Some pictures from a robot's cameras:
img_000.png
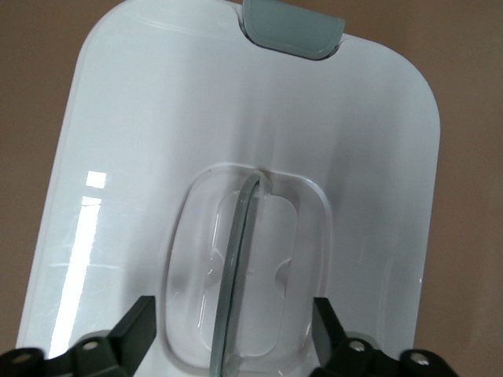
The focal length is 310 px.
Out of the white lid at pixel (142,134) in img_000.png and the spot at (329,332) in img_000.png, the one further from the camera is the white lid at pixel (142,134) in img_000.png.
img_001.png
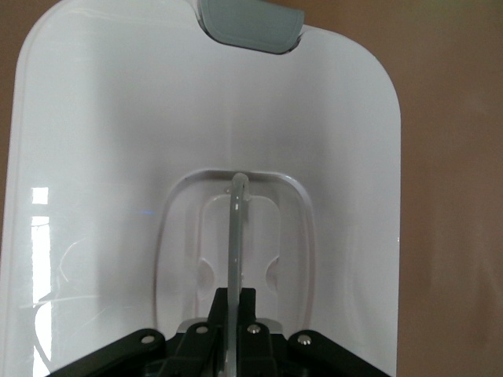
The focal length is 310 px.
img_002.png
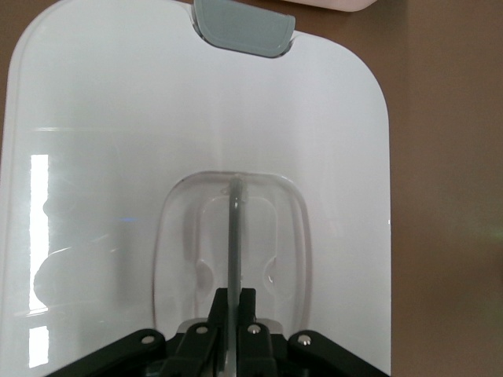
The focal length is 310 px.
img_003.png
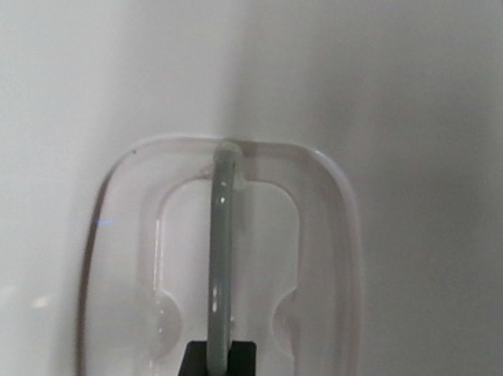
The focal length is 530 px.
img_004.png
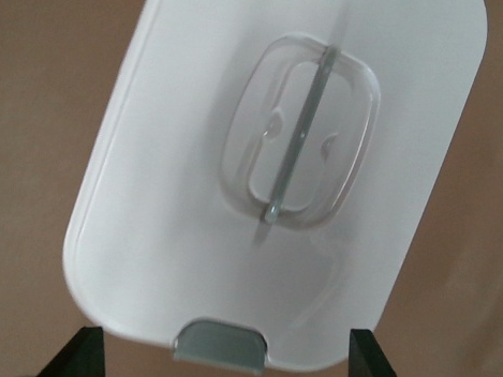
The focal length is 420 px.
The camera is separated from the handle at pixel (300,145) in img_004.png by 28.1 centimeters.
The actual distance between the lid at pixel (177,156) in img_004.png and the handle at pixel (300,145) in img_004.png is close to 8.3 centimeters.
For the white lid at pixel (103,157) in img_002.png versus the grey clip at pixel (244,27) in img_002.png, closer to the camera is the white lid.
